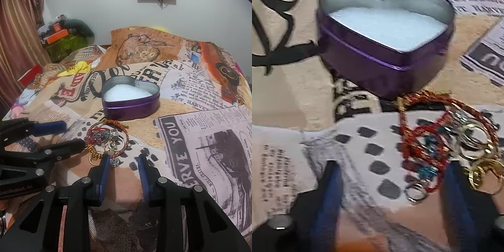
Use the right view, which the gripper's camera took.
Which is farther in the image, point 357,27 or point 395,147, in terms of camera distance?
point 357,27

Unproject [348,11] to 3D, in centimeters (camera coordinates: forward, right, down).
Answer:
(20.0, -2.3, -8.6)

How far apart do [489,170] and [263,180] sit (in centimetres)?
11.5

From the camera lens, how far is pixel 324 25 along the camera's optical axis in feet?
0.559

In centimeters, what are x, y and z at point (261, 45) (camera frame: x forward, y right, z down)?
(22.3, -10.2, -6.7)

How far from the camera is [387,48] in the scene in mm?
147

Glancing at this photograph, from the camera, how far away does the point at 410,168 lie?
0.455ft

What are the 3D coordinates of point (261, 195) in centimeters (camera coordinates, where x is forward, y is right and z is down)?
(12.6, -5.6, 3.4)

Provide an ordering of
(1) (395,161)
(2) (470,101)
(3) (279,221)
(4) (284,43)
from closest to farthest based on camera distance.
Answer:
(3) (279,221) < (1) (395,161) < (2) (470,101) < (4) (284,43)

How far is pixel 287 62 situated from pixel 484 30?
0.172 m

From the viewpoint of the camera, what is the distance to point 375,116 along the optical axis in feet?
0.527

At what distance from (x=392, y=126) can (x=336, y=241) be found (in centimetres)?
7.2

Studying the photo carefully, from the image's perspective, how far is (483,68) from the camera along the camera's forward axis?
0.204m

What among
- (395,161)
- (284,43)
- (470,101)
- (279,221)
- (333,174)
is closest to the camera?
(279,221)

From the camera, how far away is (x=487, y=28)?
23.4cm

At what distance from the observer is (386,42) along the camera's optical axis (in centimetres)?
17.5

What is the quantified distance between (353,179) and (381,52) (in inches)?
2.70

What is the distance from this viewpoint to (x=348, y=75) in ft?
0.582

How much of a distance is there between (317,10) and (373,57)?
57 millimetres

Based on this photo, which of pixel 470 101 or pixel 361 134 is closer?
pixel 361 134

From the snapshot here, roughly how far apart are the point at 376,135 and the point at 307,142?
40mm

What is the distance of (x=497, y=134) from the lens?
0.157 meters

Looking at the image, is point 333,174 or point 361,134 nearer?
point 333,174
